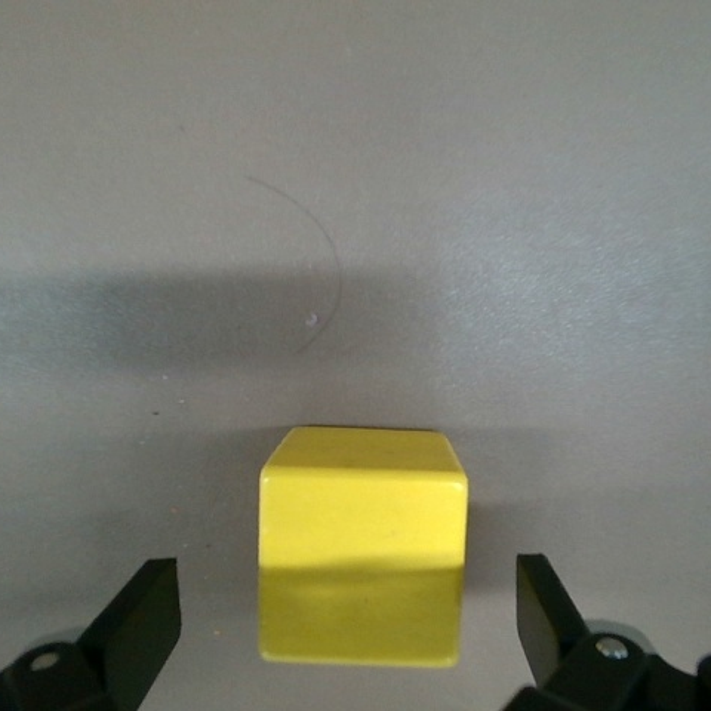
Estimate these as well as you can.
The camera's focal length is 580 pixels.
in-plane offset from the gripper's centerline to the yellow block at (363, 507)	1 cm to the right, then 3 cm up.
